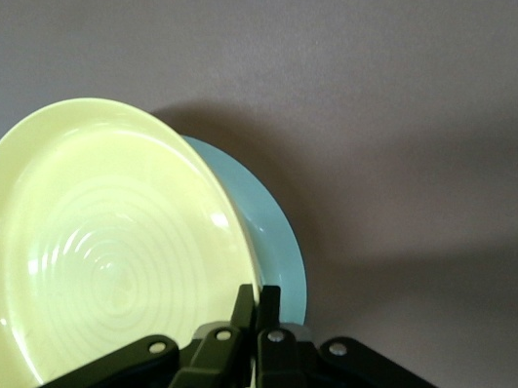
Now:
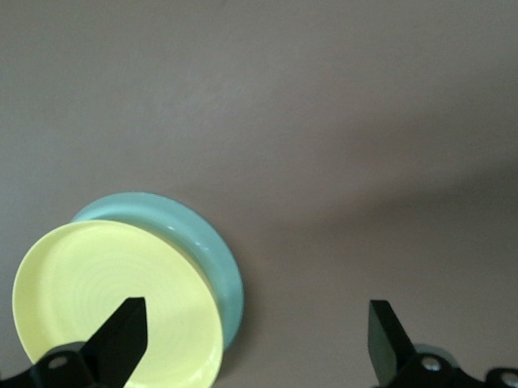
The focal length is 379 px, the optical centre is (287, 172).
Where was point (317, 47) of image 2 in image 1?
out of view
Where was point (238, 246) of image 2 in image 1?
[305, 227]
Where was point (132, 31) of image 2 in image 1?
out of view
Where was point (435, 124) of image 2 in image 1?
out of view
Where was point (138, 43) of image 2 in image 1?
out of view
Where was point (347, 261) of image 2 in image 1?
[480, 275]
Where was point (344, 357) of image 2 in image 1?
out of view
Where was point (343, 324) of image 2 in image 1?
[457, 373]
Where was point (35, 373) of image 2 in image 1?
on the gripper
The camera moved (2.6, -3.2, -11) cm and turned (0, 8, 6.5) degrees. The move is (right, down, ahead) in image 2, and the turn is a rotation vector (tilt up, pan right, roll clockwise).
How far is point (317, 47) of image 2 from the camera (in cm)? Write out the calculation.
Match in image 1: out of view, so can't triangulate
Depth ≈ 28.3 cm
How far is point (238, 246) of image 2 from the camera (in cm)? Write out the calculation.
Match in image 1: (305, 227)
Lens distortion: small
With the camera's turn undone = (305, 227) rotated by (0, -8, -6.5) degrees = (258, 228)
Parallax in x = 258 − 238 = 20 px
Pixels from centre = 258 − 287 = -29 px
Depth = (focal length × move right − pixels from centre × move ahead) / parallax = (379 × 2.6 − (-29) × (-11)) / 20 = (985.4 − 319) / 20 = 666.4 / 20 = 33.3 cm
